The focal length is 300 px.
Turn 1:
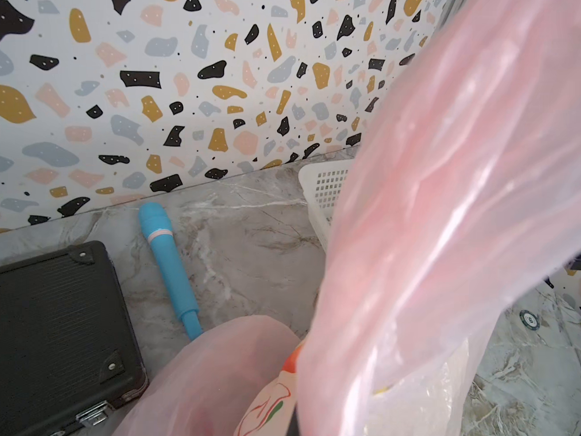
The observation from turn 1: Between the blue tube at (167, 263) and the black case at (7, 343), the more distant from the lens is the blue tube.
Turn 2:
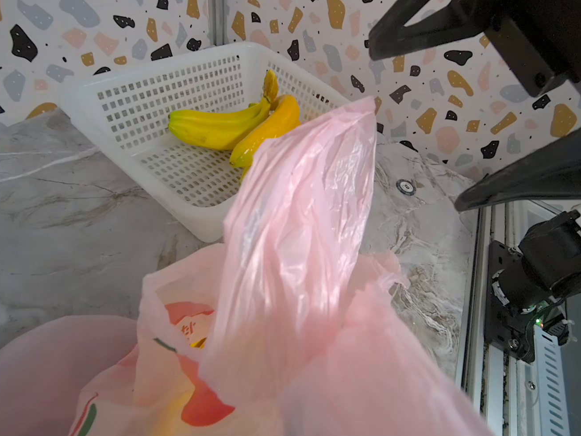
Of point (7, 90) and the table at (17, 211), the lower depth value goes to the table at (17, 211).
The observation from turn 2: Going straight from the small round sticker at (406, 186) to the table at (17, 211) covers 23.1 inches.
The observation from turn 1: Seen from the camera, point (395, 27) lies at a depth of 25.5 inches.
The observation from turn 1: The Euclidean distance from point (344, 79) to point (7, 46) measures 21.2 inches.
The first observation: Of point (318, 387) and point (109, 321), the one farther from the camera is point (109, 321).
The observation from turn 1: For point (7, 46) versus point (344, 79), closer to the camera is point (7, 46).
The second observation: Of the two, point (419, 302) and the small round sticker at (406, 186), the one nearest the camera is point (419, 302).
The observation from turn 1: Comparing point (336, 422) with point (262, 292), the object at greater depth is point (262, 292).
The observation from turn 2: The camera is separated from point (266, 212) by 3.7 inches.
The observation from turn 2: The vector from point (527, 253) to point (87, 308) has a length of 21.4 inches.
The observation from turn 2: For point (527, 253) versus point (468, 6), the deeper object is point (527, 253).
